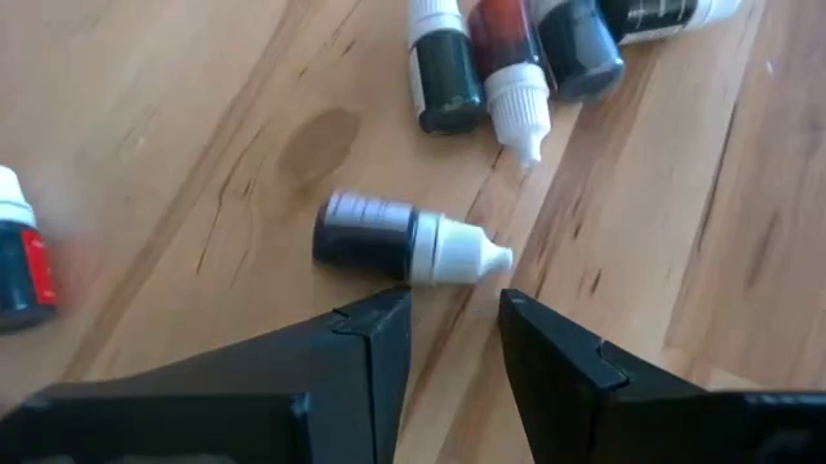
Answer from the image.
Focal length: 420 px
Determine how far the end effector tips are from the white cap seen at (457, 251). Measure in inches.
about 0.6 inches
